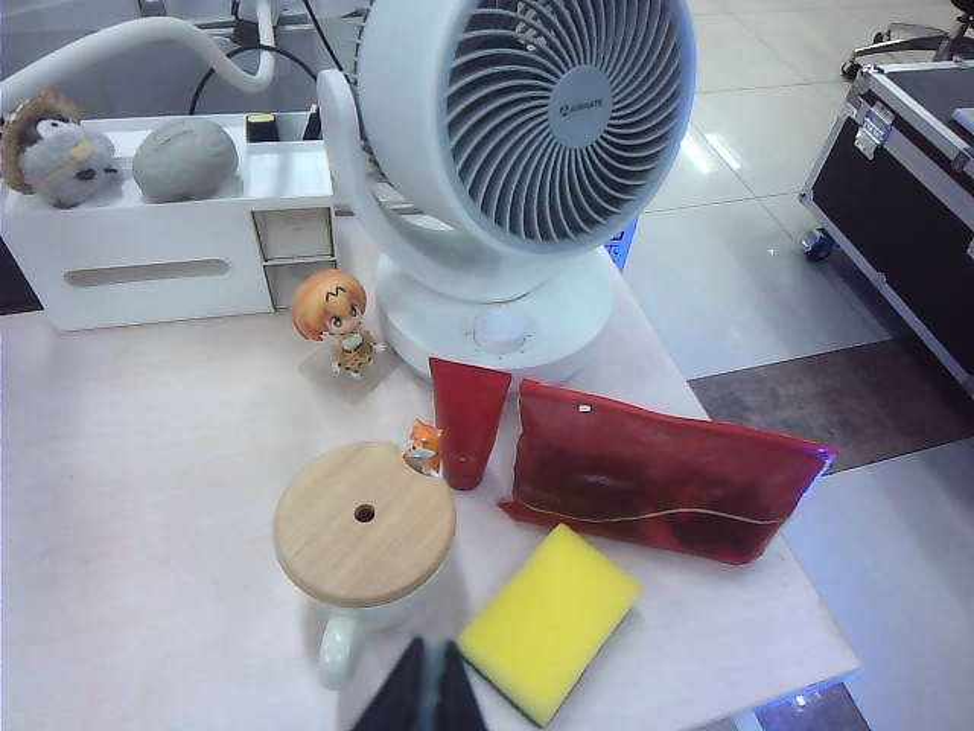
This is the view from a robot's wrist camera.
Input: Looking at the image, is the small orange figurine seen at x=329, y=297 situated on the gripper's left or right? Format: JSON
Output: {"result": "left"}
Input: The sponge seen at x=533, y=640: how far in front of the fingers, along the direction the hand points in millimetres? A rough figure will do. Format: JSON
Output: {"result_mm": 220}
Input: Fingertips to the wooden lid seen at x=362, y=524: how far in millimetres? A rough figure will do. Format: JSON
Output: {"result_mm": 317}
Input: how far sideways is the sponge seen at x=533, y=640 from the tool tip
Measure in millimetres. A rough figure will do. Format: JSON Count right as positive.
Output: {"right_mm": 27}
